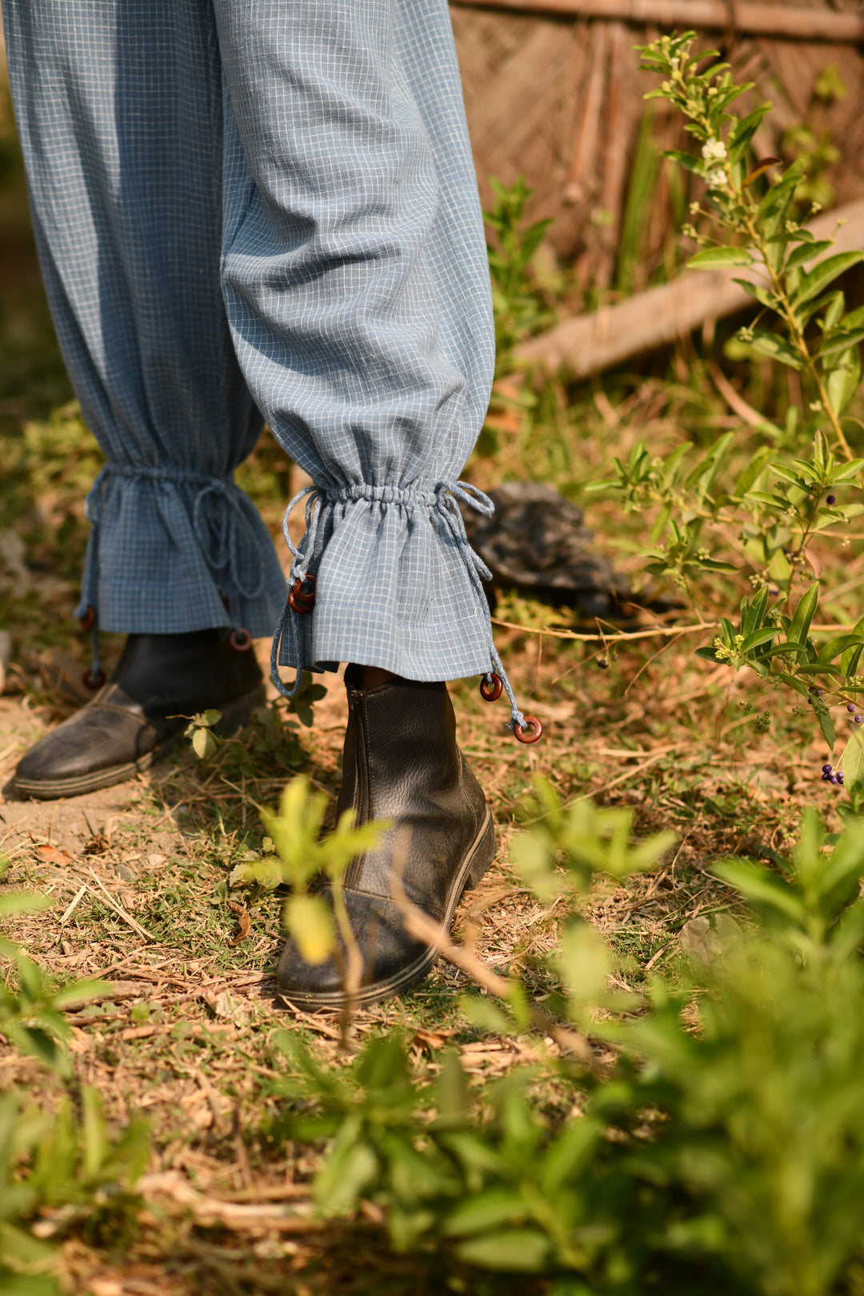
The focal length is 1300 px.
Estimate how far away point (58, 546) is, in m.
1.637
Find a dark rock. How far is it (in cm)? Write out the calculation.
Position in the image: (544, 550)
Opposite edges: (462, 506), (621, 614)
Apparent span = sqrt((621 - 462)^2 + (614 - 506)^2) = 192 px
Physical span ≈ 20.9 cm
Depth = focal length * physical span / apparent span = 1300 * 20.9 / 192 = 141.5 cm
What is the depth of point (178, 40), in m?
1.120
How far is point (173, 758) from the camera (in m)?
1.244
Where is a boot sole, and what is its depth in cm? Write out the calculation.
Position in the image: (142, 762)
Opposite edges: (25, 796), (266, 698)
Apparent span = sqrt((266 - 25)^2 + (796 - 698)^2) = 260 px
Physical span ≈ 23.8 cm
Depth = focal length * physical span / apparent span = 1300 * 23.8 / 260 = 119.0 cm
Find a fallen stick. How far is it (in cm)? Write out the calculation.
Position in the image: (481, 968)
Opposite edges: (390, 893), (595, 1067)
Apparent span = sqrt((595 - 390)^2 + (1067 - 893)^2) = 269 px
Physical span ≈ 16.1 cm
Depth = focal length * physical span / apparent span = 1300 * 16.1 / 269 = 77.8 cm
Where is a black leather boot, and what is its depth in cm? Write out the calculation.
Position in the image: (433, 849)
Opposite edges: (366, 1002), (430, 686)
Apparent span = sqrt((430 - 366)^2 + (1002 - 686)^2) = 322 px
Physical span ≈ 24.3 cm
Depth = focal length * physical span / apparent span = 1300 * 24.3 / 322 = 98.1 cm
